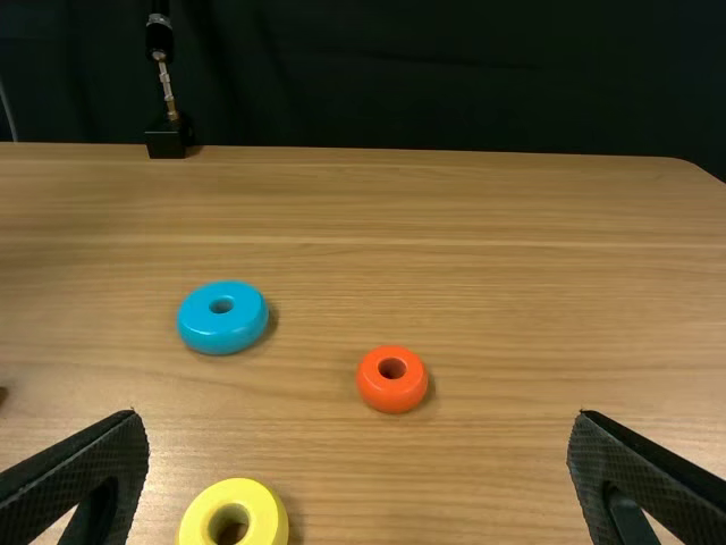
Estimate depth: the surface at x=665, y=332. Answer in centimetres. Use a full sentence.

The estimated depth of the surface at x=665, y=332 from the camera is 32.9 cm.

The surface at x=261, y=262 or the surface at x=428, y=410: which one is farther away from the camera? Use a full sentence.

Comparing how far the surface at x=261, y=262 and the surface at x=428, y=410 are from the camera, the farther is the surface at x=261, y=262.

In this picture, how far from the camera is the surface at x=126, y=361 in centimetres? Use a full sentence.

The depth of the surface at x=126, y=361 is 29.3 cm.

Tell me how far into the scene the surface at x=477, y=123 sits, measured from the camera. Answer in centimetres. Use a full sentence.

The depth of the surface at x=477, y=123 is 67.9 cm.

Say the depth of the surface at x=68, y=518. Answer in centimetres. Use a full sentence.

Looking through the camera, the surface at x=68, y=518 is about 21.1 cm away.

